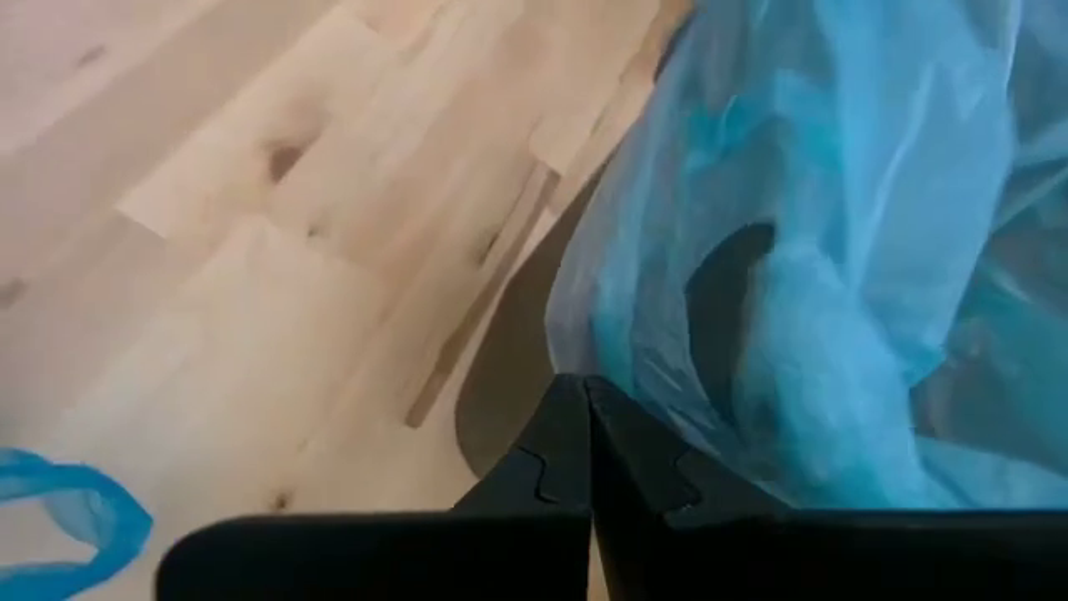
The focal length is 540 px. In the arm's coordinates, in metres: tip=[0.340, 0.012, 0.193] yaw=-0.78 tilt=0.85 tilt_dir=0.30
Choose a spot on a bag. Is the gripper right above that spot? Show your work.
Bag: pixel (94, 510)
Going straight down, the gripper lands at: (376, 469)
Offset right in the image ≈ -0.103 m
Offset up in the image ≈ -0.021 m
Image right, in the arm's axes = (cos(yaw), sin(yaw)) = (cos(-0.78), sin(-0.78)) = (0.711, -0.703)
Image up, in the arm's axes = (-sin(yaw), cos(yaw)) = (0.703, 0.711)
Move = offset right · image right + offset up · image up = -0.103 · (0.711, -0.703) + (-0.021) · (0.703, 0.711) = (-0.088, 0.057) m
Goal = tip + move = (0.340, 0.012) + (-0.088, 0.057) = (0.252, 0.069) m
Distance to move = √((-0.088)² + 0.057²) = 0.105 m
Lined up (within 0.02 m)? 0.105 ≥ 0.02, so no
